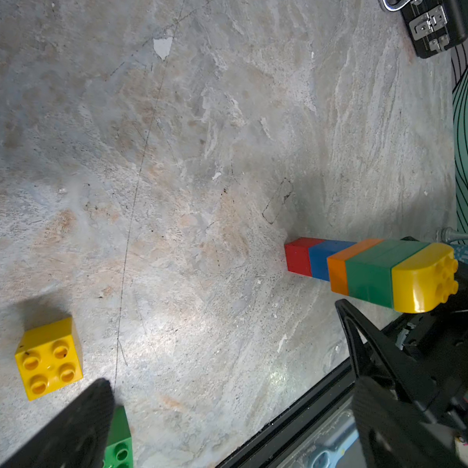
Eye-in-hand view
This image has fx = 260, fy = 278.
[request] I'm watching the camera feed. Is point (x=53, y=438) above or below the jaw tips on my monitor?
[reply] Below.
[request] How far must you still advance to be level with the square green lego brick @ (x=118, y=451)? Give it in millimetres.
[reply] ~46 mm.
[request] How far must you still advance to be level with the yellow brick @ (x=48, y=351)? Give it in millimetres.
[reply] ~61 mm.
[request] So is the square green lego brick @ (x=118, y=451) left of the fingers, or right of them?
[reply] Left.
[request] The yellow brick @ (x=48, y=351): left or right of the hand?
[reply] Left.
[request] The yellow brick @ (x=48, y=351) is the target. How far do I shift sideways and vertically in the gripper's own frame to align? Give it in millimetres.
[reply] Left: 121 mm / down: 52 mm.
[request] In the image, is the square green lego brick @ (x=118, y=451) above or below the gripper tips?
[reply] Below.
